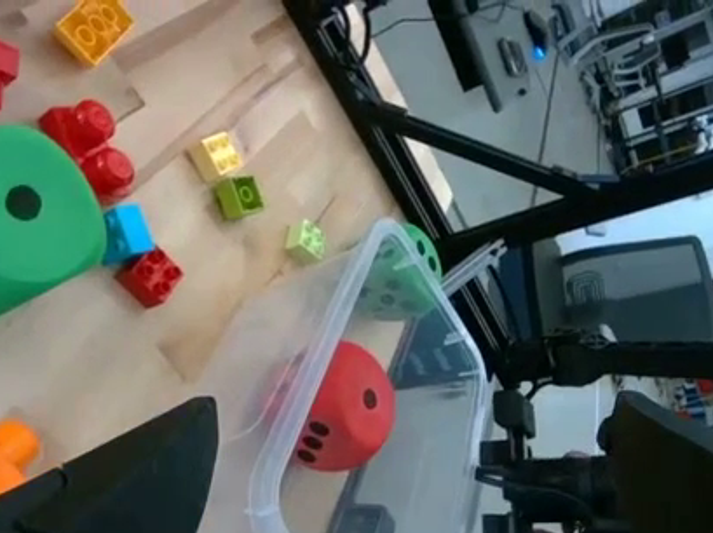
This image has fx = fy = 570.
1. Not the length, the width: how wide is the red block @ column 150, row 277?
3.6cm
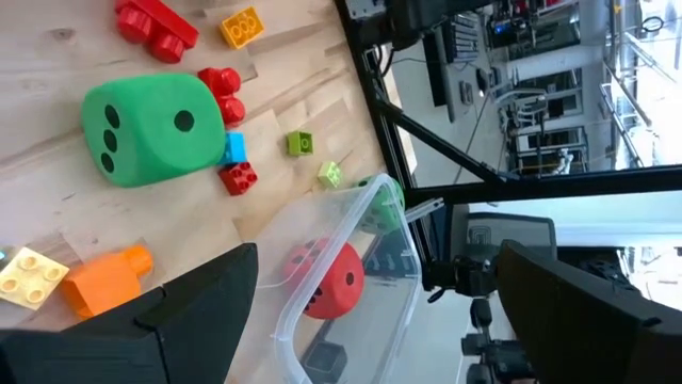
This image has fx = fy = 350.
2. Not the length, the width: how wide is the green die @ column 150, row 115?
10.4cm
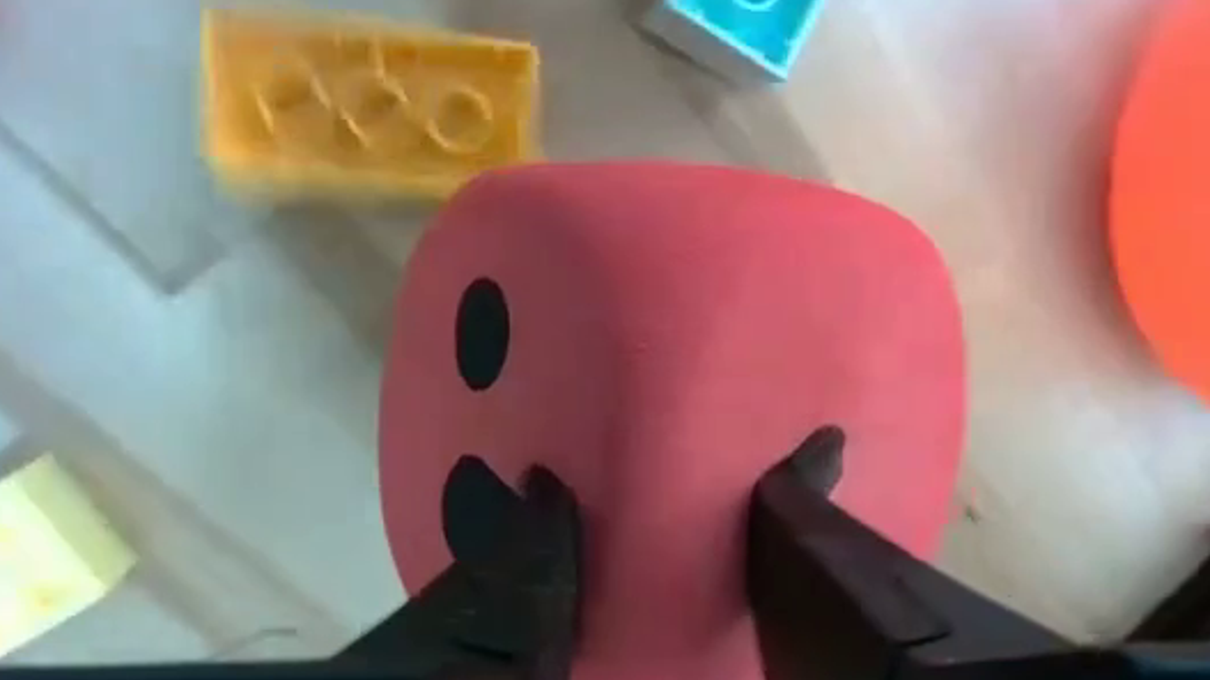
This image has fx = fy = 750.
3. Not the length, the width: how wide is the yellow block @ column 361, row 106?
3.4cm
